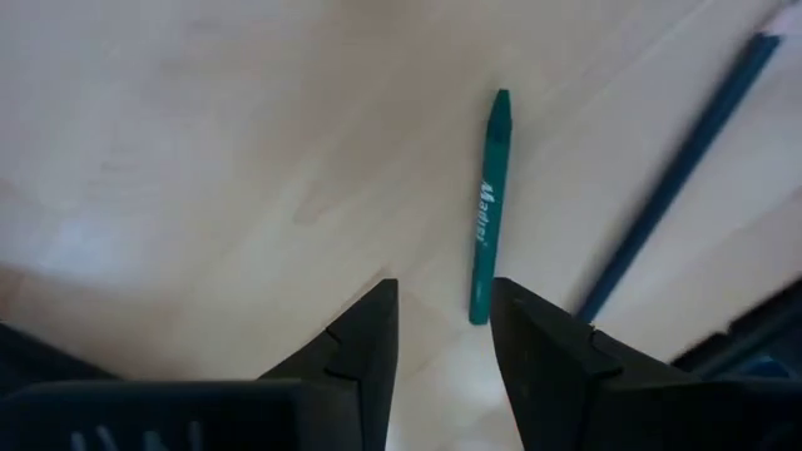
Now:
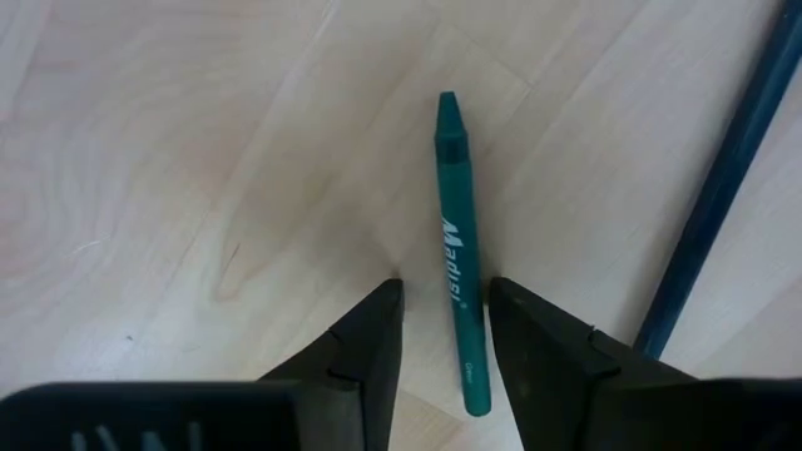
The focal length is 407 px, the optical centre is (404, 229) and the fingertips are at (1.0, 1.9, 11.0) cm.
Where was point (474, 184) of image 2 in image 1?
[510, 157]
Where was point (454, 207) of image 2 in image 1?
[492, 173]
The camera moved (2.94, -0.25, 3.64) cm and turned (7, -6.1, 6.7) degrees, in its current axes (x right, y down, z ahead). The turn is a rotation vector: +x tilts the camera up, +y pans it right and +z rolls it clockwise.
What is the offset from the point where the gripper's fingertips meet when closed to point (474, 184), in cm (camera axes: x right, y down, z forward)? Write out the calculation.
In image 1: (510, 157)
Lens distortion: small
With the camera's turn undone = (510, 157) rotated by (-7, 6.1, -6.7) degrees = (549, 191)
Disparity in x = 549 - 474 = 75 px
Pixels from centre = 549 - 404 = 145 px
Depth = (focal length * move right - pixels from centre * move ahead) / disparity = (407 * 2.94 - 145 * 3.64) / 75 = (1196.58 - 527.8) / 75 = 668.78 / 75 = 8.9 cm
Right of the camera = (x - centre x) * depth / focal length = (474 - 404) * 8.9 / 407 = 1.5 cm
Down from the camera = (y - centre y) * depth / focal length = (184 - 229) * 8.9 / 407 = -1.0 cm
Offset = (right, down, depth) - fingertips = (1.5, -1.0, 8.9) - (1.0, 1.9, 11.0) = (0.5, -2.9, -2.1) cm
Would closing now pinch that exact spot? no
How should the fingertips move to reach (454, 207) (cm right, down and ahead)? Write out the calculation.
In image 1: (492, 173)
Lens distortion: small
With the camera's turn undone = (492, 173) rotated by (-7, 6.1, -6.7) degrees = (533, 210)
Disparity in x = 533 - 454 = 79 px
Pixels from centre = 533 - 404 = 129 px
Depth = (focal length * move right - pixels from centre * move ahead) / disparity = (407 * 2.94 - 129 * 3.64) / 79 = (1196.58 - 469.56) / 79 = 727.02 / 79 = 9.2 cm
Right of the camera = (x - centre x) * depth / focal length = (454 - 404) * 9.2 / 407 = 1.1 cm
Down from the camera = (y - centre y) * depth / focal length = (207 - 229) * 9.2 / 407 = -0.5 cm
Offset = (right, down, depth) - fingertips = (1.1, -0.5, 9.2) - (1.0, 1.9, 11.0) = (0.1, -2.4, -1.8) cm
Would closing now pinch that exact spot? no
